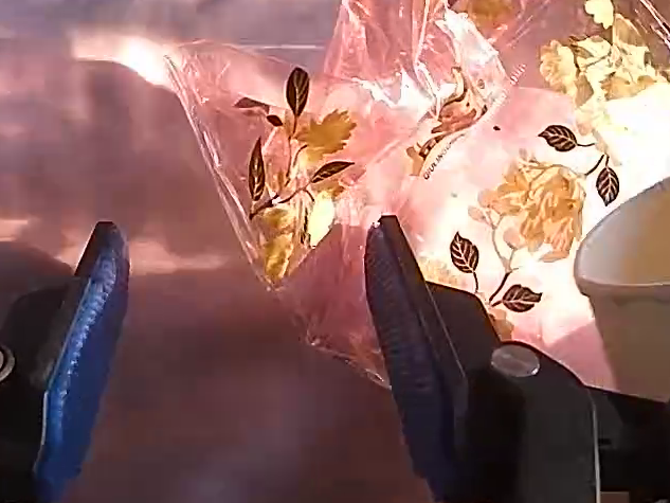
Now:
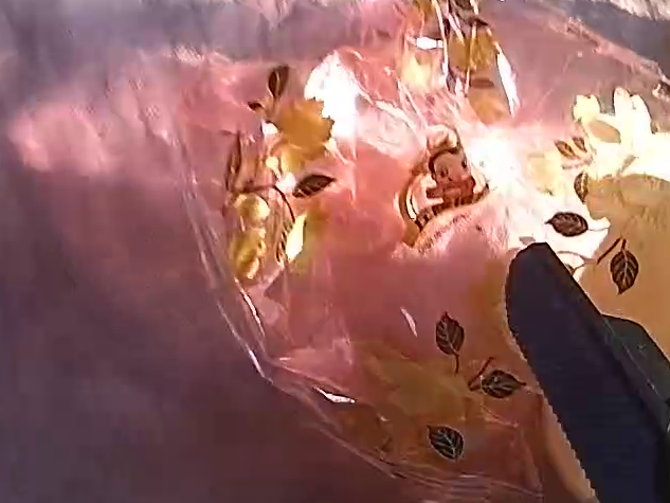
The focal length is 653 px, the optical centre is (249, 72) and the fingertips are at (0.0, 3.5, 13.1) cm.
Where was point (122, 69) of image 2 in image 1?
[36, 59]
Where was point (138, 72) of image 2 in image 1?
[52, 61]
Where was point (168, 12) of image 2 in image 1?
[84, 3]
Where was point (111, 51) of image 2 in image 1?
[26, 43]
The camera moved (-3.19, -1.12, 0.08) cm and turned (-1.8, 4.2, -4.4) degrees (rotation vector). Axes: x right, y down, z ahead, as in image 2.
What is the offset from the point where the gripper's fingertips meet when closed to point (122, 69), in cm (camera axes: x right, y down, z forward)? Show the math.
Same point in image 1: (36, 59)
Lens distortion: small
Without the rotation = (36, 59) rotated by (1.8, -4.2, 4.4) degrees = (-16, 19)
Disparity in x = -16 − 122 = -138 px
Pixels from centre = -16 − 249 = -265 px
Depth = (focal length × move right − pixels from centre × move ahead) ÷ disparity = (653 × (-3.19) − (-265) × 0.08) ÷ (-138) = (-2083.07 − (-21.2)) ÷ (-138) = -2061.87 ÷ (-138) = 14.9 cm
Right of the camera = (x − centre x) × depth ÷ focal length = (122 − 249) × 14.9 ÷ 653 = -2.9 cm
Down from the camera = (y − centre y) × depth ÷ focal length = (69 − 72) × 14.9 ÷ 653 = -0.1 cm
From the fingertips = (right, down, depth) − fingertips = (-2.9, -0.1, 14.9) − (0.0, 3.5, 13.1) = (-2.9, -3.6, 1.8) cm
Between the fingers? no
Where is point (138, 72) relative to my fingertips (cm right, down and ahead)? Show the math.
Same point in image 1: (52, 61)
Lens distortion: small
Without the rotation = (52, 61) rotated by (1.8, -4.2, 4.4) degrees = (0, 23)
Disparity in x = 0 − 138 = -138 px
Pixels from centre = 0 − 249 = -249 px
Depth = (focal length × move right − pixels from centre × move ahead) ÷ disparity = (653 × (-3.19) − (-249) × 0.08) ÷ (-138) = (-2083.07 − (-19.92)) ÷ (-138) = -2063.15 ÷ (-138) = 15.0 cm
Right of the camera = (x − centre x) × depth ÷ focal length = (138 − 249) × 15.0 ÷ 653 = -2.5 cm
Down from the camera = (y − centre y) × depth ÷ focal length = (72 − 72) × 15.0 ÷ 653 = 0.0 cm
From the fingertips = (right, down, depth) − fingertips = (-2.5, 0.0, 15.0) − (0.0, 3.5, 13.1) = (-2.5, -3.5, 1.9) cm
Between the fingers? no
